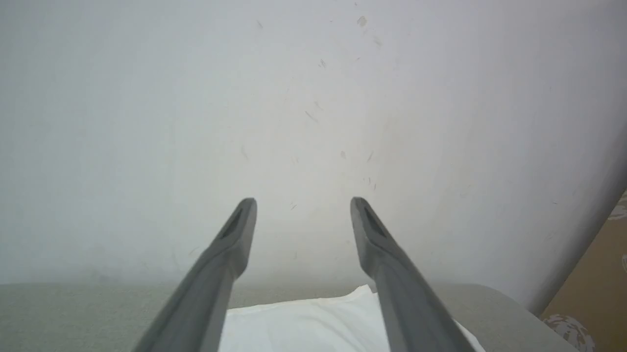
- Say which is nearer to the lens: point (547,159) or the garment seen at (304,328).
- the garment seen at (304,328)
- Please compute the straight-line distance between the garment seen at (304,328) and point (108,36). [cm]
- approximately 53.5 centimeters
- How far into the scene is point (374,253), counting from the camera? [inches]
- approximately 3.0 inches
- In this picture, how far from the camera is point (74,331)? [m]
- approximately 0.293 meters
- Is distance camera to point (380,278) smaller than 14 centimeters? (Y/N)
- Y
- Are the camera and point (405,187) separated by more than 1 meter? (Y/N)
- N
